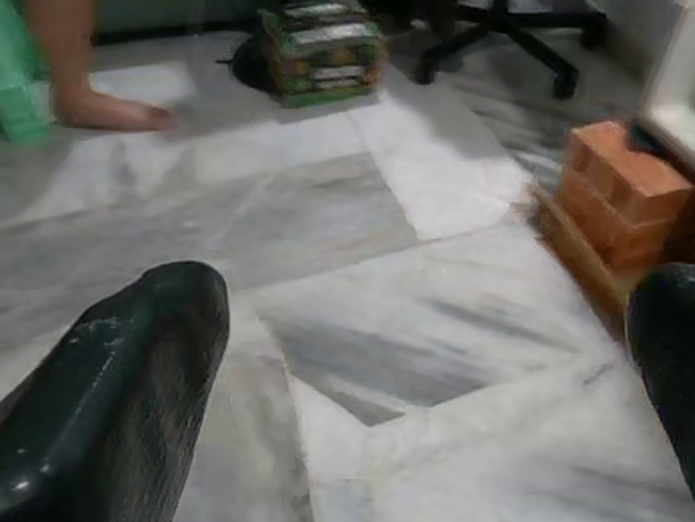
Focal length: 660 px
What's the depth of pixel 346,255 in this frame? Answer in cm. 110.3 cm
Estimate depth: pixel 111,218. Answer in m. 1.170 m
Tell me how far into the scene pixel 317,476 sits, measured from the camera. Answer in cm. 83.7 cm
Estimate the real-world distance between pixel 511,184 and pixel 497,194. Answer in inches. 1.7 in
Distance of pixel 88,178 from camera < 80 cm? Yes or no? No
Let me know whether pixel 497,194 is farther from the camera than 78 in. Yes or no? No
